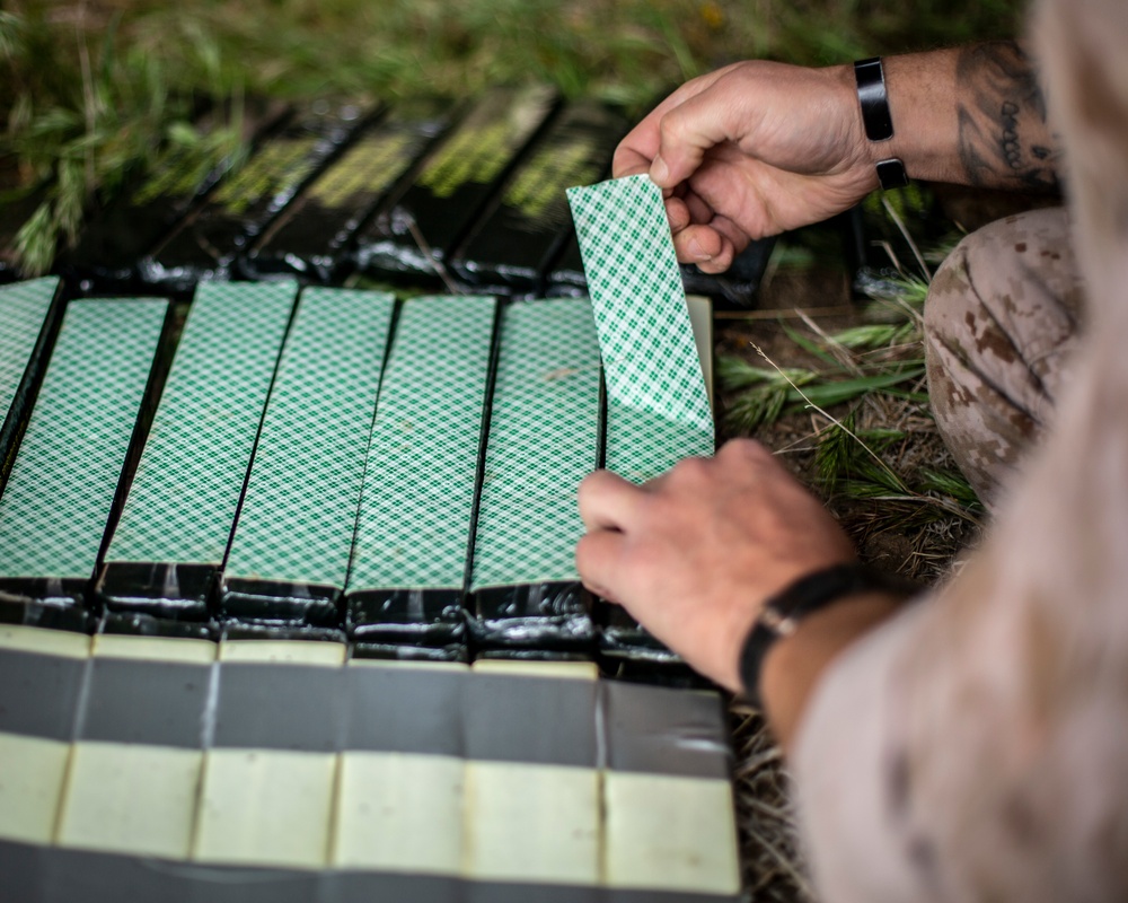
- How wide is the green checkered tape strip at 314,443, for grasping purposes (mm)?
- 51 mm
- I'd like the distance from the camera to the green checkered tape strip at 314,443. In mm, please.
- 693 mm
